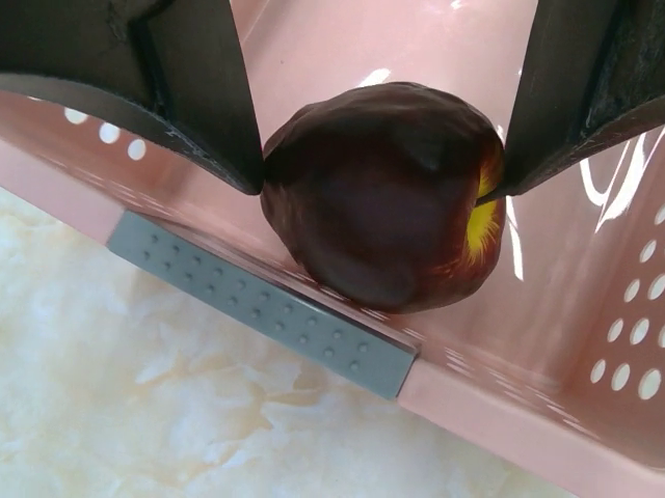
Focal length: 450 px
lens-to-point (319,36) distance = 21 cm
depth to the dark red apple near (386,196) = 12 cm
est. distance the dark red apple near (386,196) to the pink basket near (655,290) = 9 cm
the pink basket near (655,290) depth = 13 cm
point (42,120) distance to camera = 15 cm
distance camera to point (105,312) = 21 cm
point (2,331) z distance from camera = 22 cm
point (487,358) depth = 17 cm
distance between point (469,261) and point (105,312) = 16 cm
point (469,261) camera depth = 13 cm
